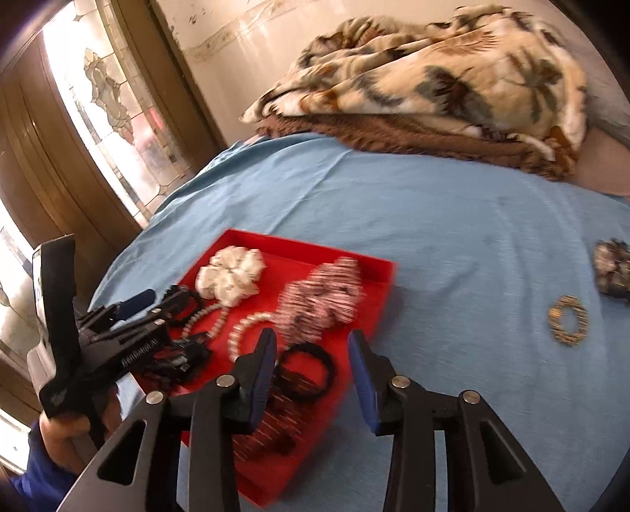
Input: How far away does pixel (x=510, y=223) sit from the point where this was shot in centimetres?
Output: approx. 23.6cm
Input: What is the depth value of pixel (x=279, y=92) in centimetres?
Output: approx. 55.1cm
Input: In this picture, how far from the camera is pixel (x=474, y=253) in centimetres?
Output: approx. 22.9cm
Input: If you measured from the camera, how much farther would pixel (x=358, y=206) be than pixel (x=414, y=360) in centimetres?
Output: approx. 15.8cm
Input: Which of the two, pixel (x=139, y=248) or pixel (x=213, y=292), is further from the camera?
Output: pixel (x=139, y=248)
